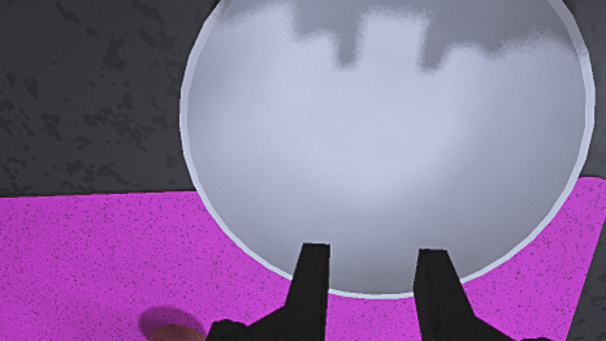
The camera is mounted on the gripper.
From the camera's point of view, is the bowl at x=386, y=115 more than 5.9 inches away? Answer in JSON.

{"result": true}

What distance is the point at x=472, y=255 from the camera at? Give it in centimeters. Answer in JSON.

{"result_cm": 19.2}

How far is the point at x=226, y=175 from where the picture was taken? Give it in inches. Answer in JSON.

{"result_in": 7.7}

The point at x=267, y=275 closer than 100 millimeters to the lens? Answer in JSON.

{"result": false}

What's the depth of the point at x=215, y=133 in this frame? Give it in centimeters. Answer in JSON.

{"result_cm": 18.5}

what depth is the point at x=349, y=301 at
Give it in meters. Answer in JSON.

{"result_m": 0.266}

